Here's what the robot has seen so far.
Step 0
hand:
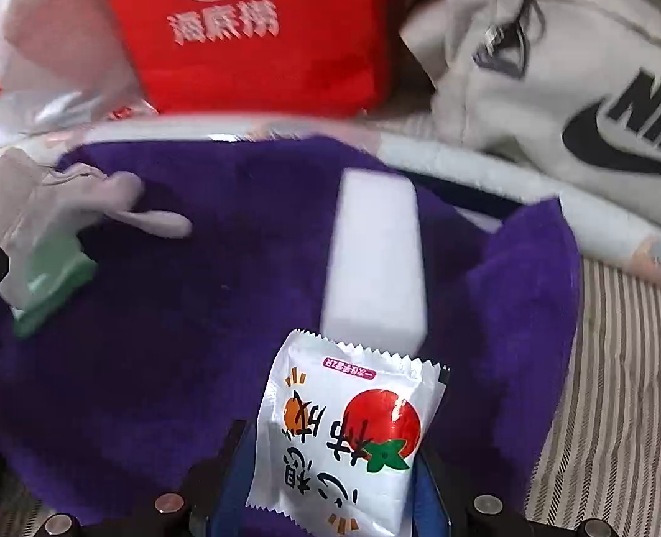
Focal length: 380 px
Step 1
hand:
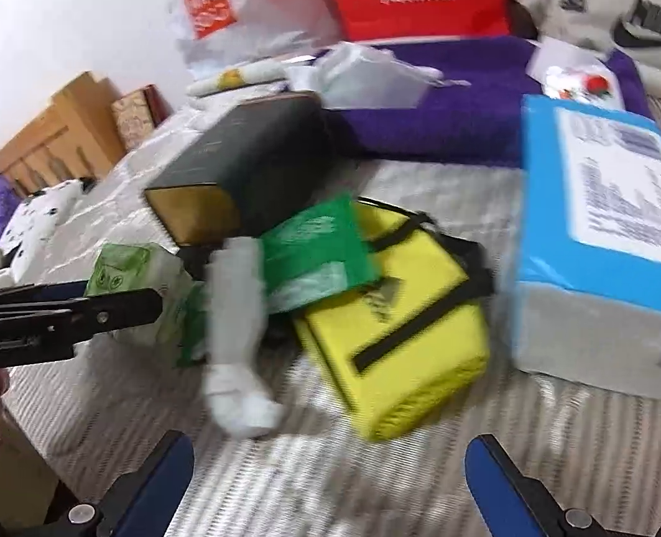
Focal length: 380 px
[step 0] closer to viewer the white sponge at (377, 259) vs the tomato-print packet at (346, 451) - the tomato-print packet
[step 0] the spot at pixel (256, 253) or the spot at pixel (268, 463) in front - the spot at pixel (268, 463)
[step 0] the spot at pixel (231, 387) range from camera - 0.161 metres
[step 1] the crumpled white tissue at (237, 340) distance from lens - 0.165 metres
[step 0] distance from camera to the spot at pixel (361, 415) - 0.096 metres
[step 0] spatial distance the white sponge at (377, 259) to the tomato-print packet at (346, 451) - 0.066 metres
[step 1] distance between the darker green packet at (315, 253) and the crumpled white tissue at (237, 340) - 0.053 metres
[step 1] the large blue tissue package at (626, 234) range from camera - 0.106 metres
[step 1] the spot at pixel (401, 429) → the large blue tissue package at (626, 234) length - 0.115 metres
